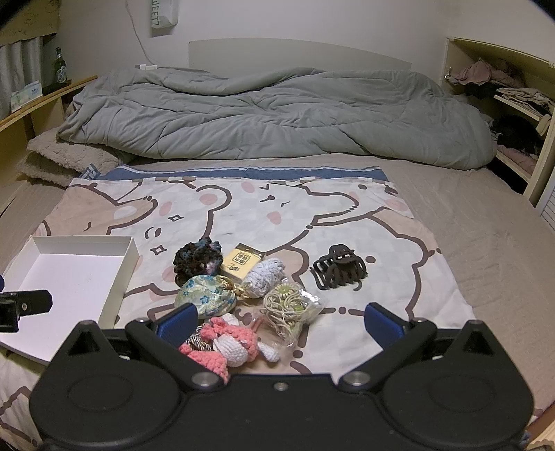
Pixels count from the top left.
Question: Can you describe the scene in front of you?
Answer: I'm looking at a bed with a patterned sheet spread over it and a rumpled grey duvet pushed to the far end. A small pile of mixed items lies in the middle, with a shallow white tray to the left. Shelves holding folded clothes stand at the right, and my black gripper fingers show at the bottom.

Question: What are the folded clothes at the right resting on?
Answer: Wooden shelves.

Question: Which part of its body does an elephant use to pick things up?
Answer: An elephant uses its trunk to pick things up.

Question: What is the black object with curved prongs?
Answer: It looks like a black hair claw clip.

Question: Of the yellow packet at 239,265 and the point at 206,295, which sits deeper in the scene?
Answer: The yellow packet.

